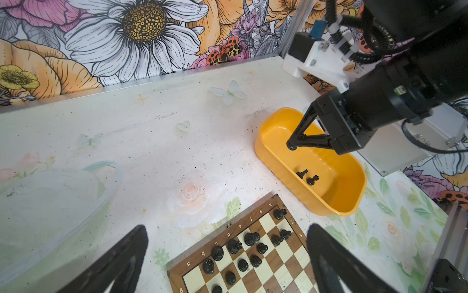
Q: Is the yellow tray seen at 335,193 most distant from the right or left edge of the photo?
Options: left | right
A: left
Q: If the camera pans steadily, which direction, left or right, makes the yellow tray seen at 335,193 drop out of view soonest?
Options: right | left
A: left
